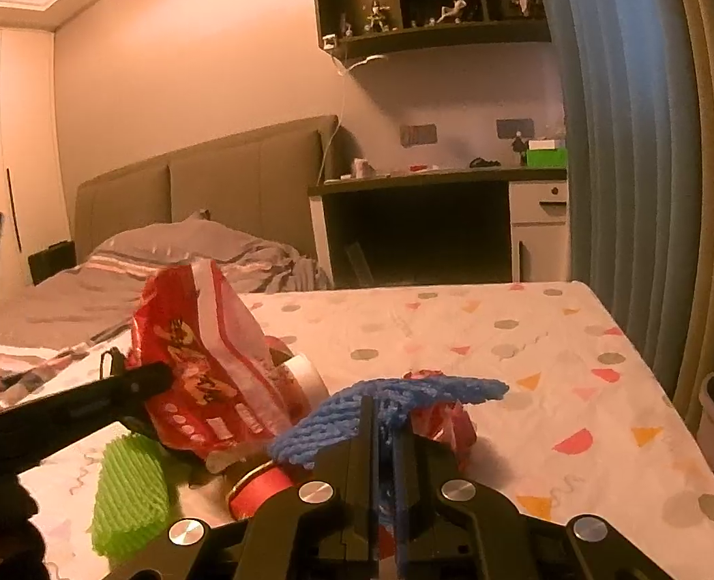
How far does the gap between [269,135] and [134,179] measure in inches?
34.49

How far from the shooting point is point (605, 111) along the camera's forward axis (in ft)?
2.53

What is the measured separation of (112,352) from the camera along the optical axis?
303 millimetres

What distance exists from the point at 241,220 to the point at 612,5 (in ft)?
5.47

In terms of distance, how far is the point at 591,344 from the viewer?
41.0 cm

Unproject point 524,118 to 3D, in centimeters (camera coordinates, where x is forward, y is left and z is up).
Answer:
(170.9, -75.4, 79.6)

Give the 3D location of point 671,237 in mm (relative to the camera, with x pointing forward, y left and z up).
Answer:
(474, -443, 80)

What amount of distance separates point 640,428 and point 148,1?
2.97 meters

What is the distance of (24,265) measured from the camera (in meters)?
2.27

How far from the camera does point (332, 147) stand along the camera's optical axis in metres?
1.82

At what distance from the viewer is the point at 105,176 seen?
2.25 metres

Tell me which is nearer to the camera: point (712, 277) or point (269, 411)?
point (269, 411)

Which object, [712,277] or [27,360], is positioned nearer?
[712,277]

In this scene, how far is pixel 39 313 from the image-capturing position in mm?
1376

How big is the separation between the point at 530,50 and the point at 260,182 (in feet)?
4.55

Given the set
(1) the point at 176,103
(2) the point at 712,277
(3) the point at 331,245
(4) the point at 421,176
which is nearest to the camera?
(2) the point at 712,277

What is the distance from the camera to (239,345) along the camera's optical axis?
0.25 meters
